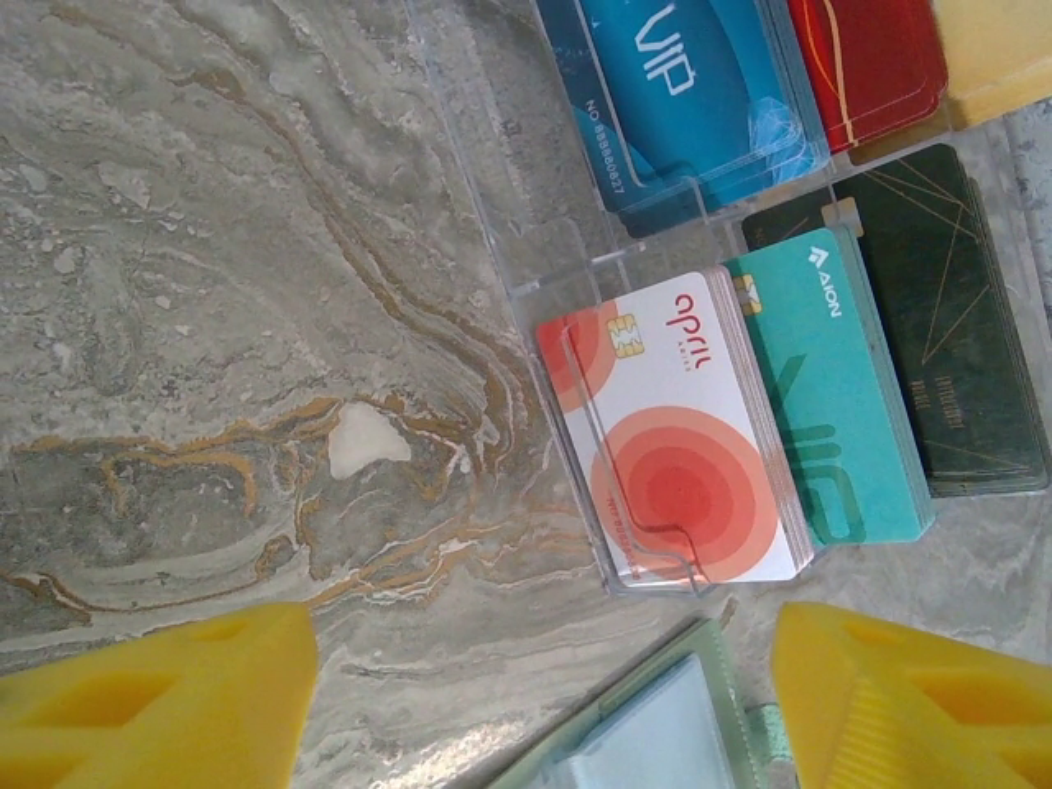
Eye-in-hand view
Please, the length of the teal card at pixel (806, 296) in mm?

81

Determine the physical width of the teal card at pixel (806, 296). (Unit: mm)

29

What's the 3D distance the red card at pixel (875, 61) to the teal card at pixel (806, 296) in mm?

57

